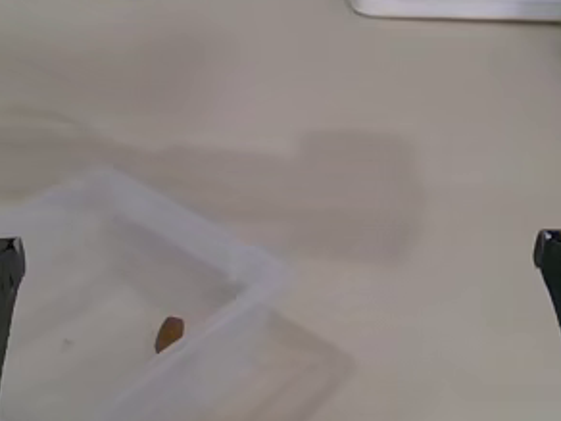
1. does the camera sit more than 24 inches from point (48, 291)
no
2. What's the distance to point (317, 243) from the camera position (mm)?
approximately 353 millimetres
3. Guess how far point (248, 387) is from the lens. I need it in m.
approximately 0.277 metres
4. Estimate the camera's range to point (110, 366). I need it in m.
approximately 0.277 metres
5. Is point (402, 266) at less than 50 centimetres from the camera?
yes
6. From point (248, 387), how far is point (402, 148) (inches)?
approximately 8.1 inches
